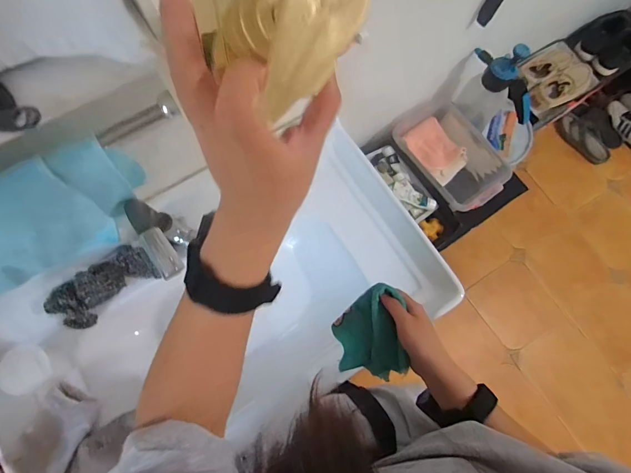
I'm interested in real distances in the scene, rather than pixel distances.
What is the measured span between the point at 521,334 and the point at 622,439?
442 mm

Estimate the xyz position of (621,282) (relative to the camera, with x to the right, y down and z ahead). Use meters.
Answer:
(1.181, 0.177, 1.324)

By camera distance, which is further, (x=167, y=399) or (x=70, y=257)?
(x=70, y=257)

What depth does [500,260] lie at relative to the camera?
141.0 cm

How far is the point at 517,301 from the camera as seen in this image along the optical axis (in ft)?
4.524

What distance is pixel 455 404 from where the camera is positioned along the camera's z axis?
0.401 m

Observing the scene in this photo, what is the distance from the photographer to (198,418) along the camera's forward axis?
11.13 inches

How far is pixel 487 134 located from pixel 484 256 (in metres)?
0.511

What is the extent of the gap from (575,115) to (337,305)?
57.47 inches

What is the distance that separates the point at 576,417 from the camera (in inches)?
49.77

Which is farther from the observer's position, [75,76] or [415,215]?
[415,215]

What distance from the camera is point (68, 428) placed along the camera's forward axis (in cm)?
55.7

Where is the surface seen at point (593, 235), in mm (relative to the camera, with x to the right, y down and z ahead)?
(1113, -3, 1375)

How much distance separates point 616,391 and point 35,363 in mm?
1703

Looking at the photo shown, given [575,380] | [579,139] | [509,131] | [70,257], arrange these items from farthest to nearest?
[579,139] > [575,380] > [509,131] > [70,257]

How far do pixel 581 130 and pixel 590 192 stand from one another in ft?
0.908

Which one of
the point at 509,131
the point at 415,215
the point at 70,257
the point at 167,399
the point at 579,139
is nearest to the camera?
the point at 167,399

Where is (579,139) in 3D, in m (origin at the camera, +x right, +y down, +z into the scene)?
(1.111, -0.408, 1.445)

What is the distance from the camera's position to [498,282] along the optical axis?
4.625 ft

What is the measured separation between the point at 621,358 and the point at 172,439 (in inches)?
63.30

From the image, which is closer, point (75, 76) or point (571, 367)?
point (75, 76)

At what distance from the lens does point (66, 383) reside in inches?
23.11

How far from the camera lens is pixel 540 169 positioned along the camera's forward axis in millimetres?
1433
